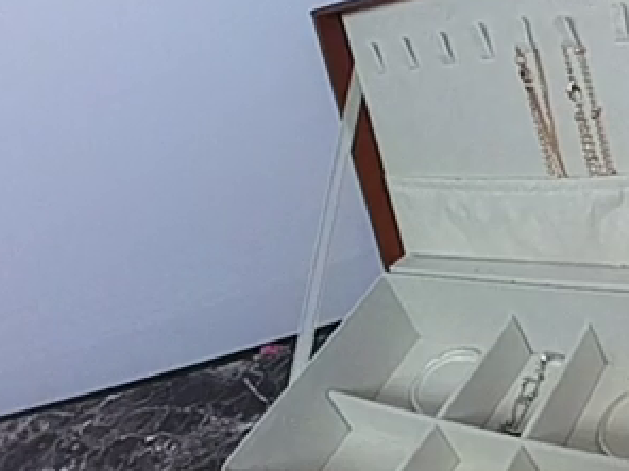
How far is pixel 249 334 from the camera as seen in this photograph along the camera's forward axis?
596 millimetres

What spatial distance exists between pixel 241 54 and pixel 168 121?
3.00 inches

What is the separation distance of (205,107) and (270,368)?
0.20 meters

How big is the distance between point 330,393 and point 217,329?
19.6 centimetres

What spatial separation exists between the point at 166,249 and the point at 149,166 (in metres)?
0.07

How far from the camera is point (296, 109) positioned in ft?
1.57

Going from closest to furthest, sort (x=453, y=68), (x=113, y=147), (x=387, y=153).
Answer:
(x=453, y=68), (x=387, y=153), (x=113, y=147)

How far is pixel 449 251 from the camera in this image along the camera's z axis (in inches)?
17.37

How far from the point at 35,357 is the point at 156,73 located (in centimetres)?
33.2

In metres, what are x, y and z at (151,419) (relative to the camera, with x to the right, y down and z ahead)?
(-0.133, 0.148, 0.568)

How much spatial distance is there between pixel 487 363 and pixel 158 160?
0.904 ft

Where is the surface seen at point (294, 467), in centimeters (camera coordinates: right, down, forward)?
(-1.4, 13.6, 41.3)

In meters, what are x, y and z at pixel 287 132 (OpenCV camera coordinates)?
(-0.018, -0.069, 0.491)

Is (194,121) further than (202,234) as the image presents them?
No

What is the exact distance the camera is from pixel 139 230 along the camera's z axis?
0.56 metres

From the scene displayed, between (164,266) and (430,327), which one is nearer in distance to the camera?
(430,327)

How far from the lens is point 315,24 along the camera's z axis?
1.366 feet

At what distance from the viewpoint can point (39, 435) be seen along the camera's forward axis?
63.0 cm

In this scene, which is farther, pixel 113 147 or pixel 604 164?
pixel 113 147

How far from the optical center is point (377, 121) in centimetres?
43.9

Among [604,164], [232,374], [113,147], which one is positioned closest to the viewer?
[604,164]

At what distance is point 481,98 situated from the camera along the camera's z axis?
37.7cm

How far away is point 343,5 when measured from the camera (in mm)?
405
